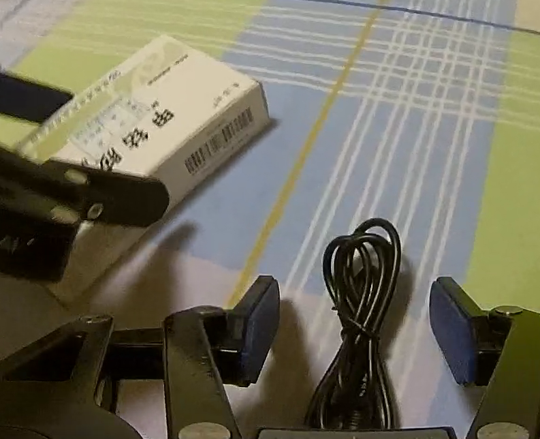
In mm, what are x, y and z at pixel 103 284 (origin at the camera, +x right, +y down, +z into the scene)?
(-67, 27, 196)

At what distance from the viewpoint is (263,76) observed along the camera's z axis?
9.82 inches

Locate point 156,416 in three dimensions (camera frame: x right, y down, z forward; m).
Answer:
(-0.039, 0.064, 0.156)

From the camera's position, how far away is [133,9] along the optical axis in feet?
1.029

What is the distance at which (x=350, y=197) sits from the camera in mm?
199

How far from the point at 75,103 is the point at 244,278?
0.113 m

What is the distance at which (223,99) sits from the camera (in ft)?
0.657

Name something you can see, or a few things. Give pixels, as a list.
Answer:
- coiled black cable (361, 275)

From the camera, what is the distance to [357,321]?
151mm

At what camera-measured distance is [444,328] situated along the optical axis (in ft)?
0.409

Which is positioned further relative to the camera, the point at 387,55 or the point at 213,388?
the point at 387,55

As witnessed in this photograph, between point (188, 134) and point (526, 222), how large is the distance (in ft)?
0.439

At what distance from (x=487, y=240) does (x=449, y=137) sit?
0.052 metres

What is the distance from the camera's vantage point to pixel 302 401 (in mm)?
155

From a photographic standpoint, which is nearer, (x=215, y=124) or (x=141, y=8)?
(x=215, y=124)

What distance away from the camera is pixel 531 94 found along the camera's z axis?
211mm

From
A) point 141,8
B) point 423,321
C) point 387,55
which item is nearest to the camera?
point 423,321

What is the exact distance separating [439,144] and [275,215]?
0.246 feet
